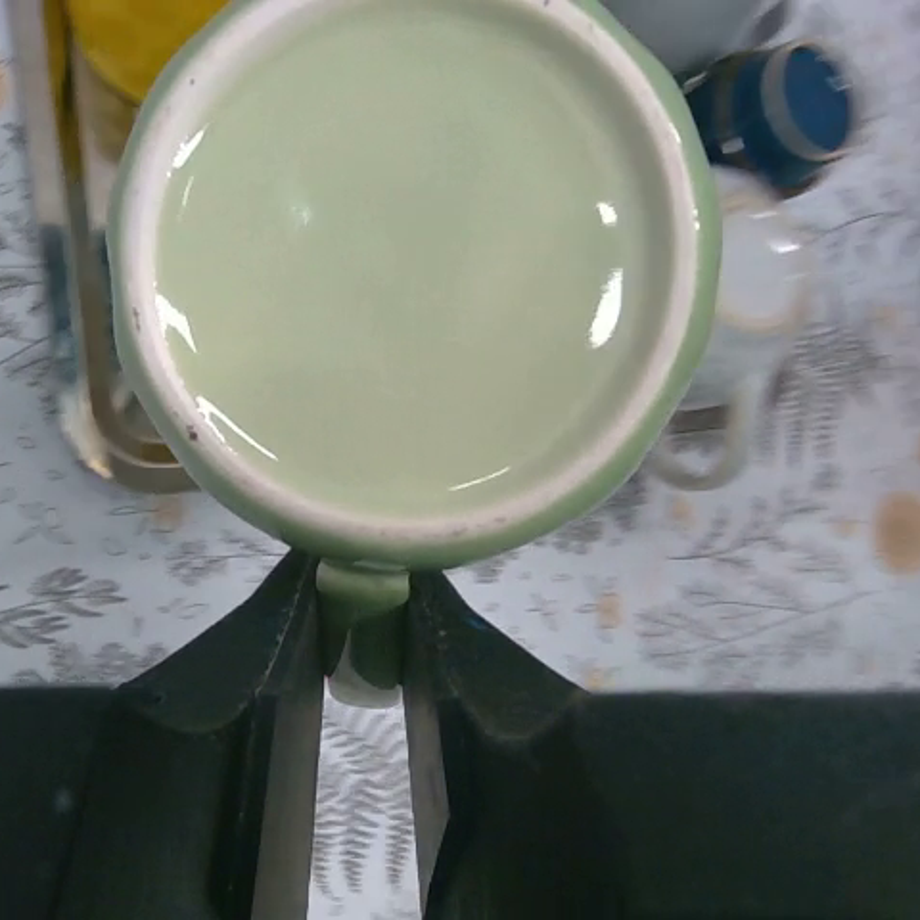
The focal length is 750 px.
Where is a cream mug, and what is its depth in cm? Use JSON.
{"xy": [765, 259], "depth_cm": 27.7}
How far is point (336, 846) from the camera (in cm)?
30.7
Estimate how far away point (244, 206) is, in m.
0.094
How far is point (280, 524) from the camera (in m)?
0.100
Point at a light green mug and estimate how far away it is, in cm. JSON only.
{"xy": [416, 234], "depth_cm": 9.4}
